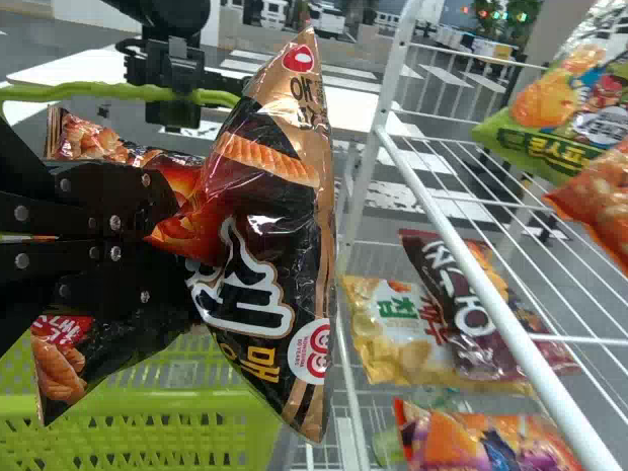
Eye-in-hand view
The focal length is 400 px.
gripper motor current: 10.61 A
Prompt: Depth to the spot at pixel [457, 458], please. Use cm. Answer in a sentence.
Response: The spot at pixel [457, 458] sits 38.3 centimetres from the camera.

Prompt: Determine whether the spicy shrimp crackers at [284, 223] or the green basket at [142, 425] is closer to the camera. Answer in a sentence.
Response: Of the spicy shrimp crackers at [284, 223] and the green basket at [142, 425], the lower depth value goes to the spicy shrimp crackers.

Prompt: What distance separates the spot at pixel [226, 284] from the green basket at [142, 425], in cm? Answer in a sentence.
Response: The real-world distance between the spot at pixel [226, 284] and the green basket at [142, 425] is approximately 18.8 centimetres.

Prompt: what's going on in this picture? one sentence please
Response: a black robot gripper is holding a shiny snack bag over a bright green basket, next to a white wire rack with more snack bags on it.

Prompt: At what distance from the camera does the spot at pixel [525, 350] appear, in cm? Answer in a sentence.
Response: In camera coordinates, the spot at pixel [525, 350] has a depth of 19.5 centimetres.

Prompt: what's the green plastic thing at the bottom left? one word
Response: basket

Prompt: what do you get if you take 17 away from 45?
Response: it's 28

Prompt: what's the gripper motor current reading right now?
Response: the gripper motor current is 10.61 A.

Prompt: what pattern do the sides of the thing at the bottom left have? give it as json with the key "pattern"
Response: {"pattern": "grid of small holes"}

